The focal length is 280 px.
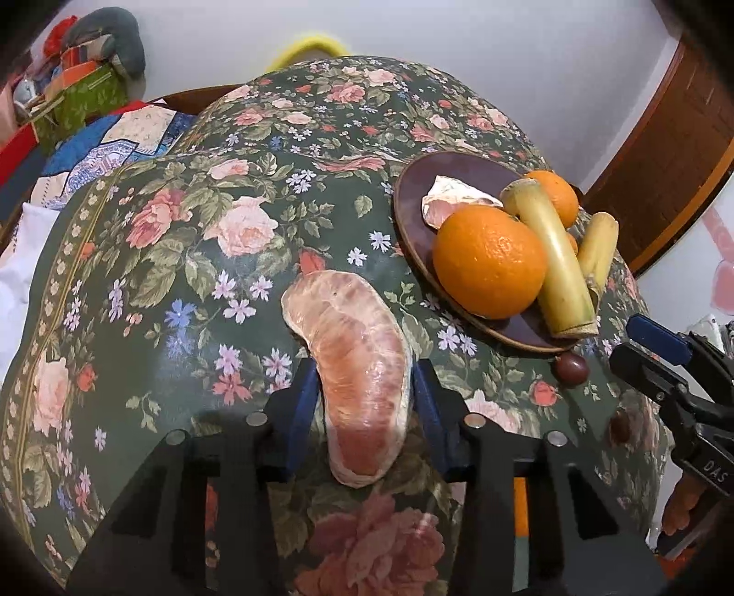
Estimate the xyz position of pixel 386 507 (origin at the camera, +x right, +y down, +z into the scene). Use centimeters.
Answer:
(0.8, 8.7, 9.2)

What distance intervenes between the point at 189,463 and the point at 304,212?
148 mm

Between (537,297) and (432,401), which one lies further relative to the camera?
(537,297)

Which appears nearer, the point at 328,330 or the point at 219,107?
the point at 328,330

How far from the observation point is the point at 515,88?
107.5cm

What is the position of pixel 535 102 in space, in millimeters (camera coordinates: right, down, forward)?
(980, -1128, 1138)

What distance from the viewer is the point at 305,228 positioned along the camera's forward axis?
0.527 feet

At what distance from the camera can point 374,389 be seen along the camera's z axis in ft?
0.36

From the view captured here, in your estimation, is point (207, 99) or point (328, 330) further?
point (207, 99)

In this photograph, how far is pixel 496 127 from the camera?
435 mm

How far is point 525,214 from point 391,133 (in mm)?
266

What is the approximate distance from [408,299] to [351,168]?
123 millimetres

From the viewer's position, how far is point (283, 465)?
62 mm

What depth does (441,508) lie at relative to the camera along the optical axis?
9.5cm

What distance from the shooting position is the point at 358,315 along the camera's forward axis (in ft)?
0.41

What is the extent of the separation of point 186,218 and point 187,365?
0.299 ft

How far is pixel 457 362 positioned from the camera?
0.458ft

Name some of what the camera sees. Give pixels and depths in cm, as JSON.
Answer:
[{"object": "pomelo segment", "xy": [358, 367], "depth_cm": 11.5}]
